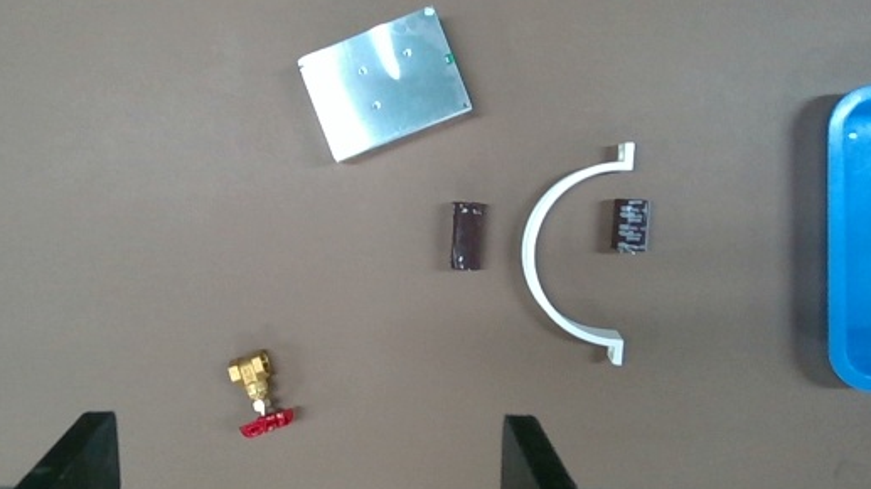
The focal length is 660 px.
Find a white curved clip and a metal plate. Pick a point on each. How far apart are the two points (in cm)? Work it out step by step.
White curved clip: at (598, 336), depth: about 58.5 cm
Metal plate: at (384, 83), depth: about 58.3 cm
Difference in the image plane: about 29.7 cm
Depth difference = 58.5 - 58.3 = 0.2 cm
Total distance = sqrt(difference in the image plane^2 + depth difference^2) = sqrt(29.7^2 + 0.2^2) = 29.7 cm
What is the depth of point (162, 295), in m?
0.647
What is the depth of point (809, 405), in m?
0.593
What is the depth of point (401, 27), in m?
0.580
